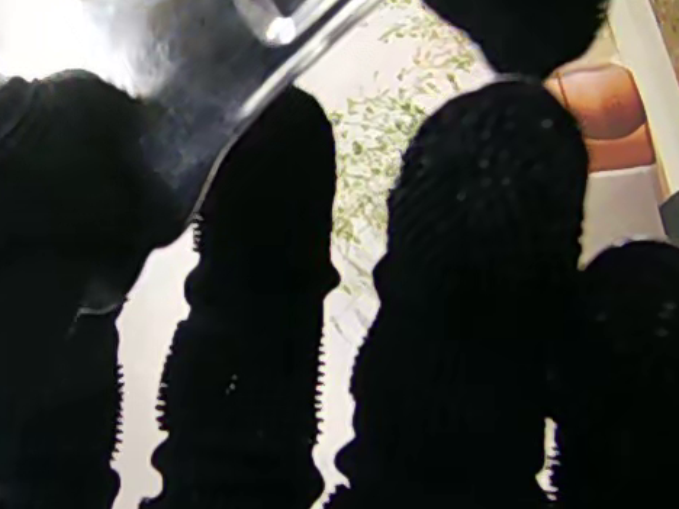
How far apart, point to point, are pixel x=176, y=129 and pixel x=628, y=210 in cm?
61.7
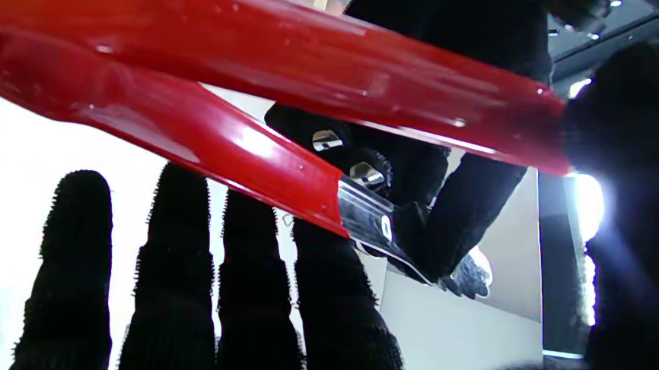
How far apart, point to point, are pixel x=418, y=301 and pixel x=639, y=128 in cm?
90.4
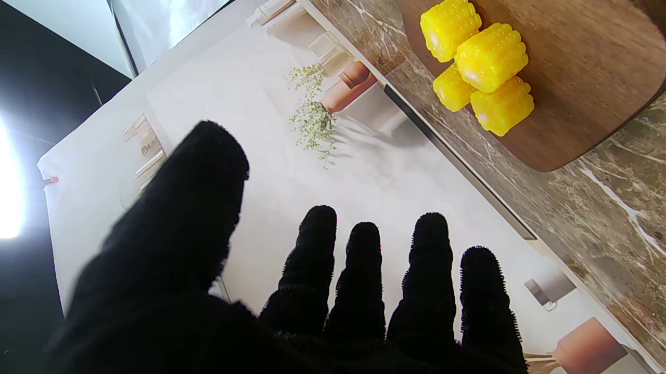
How far apart, point to point, are pixel x=349, y=33 and pixel x=171, y=99 in cm?
75.5
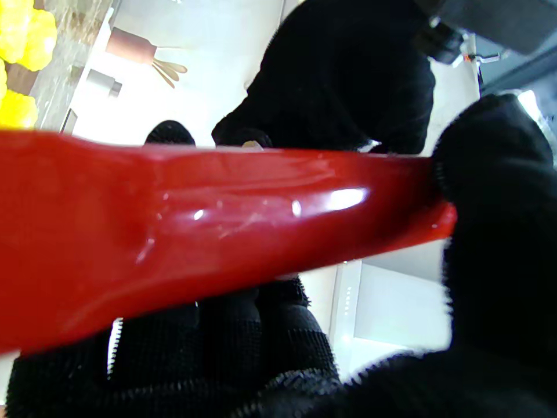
How far apart, point to point, are pixel x=405, y=98 and pixel x=2, y=368 in cm?
66.1
